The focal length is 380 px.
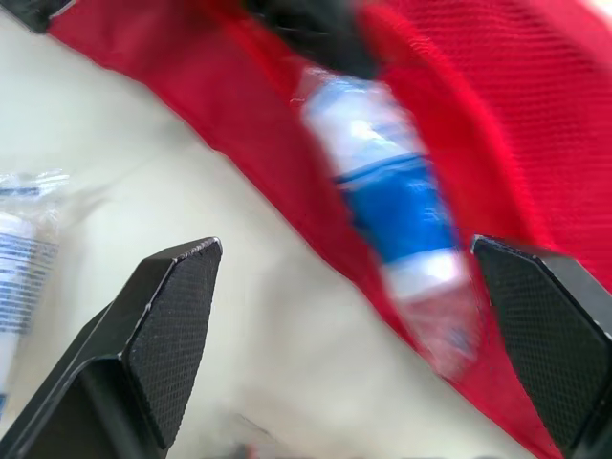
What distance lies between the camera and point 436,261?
115 millimetres

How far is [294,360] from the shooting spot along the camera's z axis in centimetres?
13.4

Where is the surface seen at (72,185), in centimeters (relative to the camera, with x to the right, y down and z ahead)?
(-8.6, -1.7, 13.6)

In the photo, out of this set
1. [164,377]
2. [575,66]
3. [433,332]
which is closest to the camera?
[164,377]

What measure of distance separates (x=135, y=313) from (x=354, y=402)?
9.8 centimetres

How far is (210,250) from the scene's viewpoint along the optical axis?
95 millimetres

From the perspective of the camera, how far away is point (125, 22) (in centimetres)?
14.0

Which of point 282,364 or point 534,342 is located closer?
point 534,342

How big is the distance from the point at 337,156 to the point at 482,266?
0.055 m

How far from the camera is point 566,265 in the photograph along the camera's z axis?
0.071 metres

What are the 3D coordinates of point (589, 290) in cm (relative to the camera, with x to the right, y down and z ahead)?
(5.0, 1.1, 6.5)

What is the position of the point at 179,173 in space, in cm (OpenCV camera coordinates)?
(-4.9, -2.2, 14.3)

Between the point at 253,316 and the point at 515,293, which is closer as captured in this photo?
the point at 515,293

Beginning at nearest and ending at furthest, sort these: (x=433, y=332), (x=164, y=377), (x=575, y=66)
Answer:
(x=164, y=377)
(x=433, y=332)
(x=575, y=66)

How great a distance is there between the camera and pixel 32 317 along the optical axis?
119 millimetres

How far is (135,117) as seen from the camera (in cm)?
14.5

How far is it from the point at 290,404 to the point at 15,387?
0.090m

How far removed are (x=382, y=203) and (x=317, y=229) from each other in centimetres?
3.1

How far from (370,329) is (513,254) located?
2.78 inches

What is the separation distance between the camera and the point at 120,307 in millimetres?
64

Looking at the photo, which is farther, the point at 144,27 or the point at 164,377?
the point at 144,27

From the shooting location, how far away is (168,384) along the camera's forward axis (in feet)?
0.221

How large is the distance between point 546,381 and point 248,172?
0.112 metres
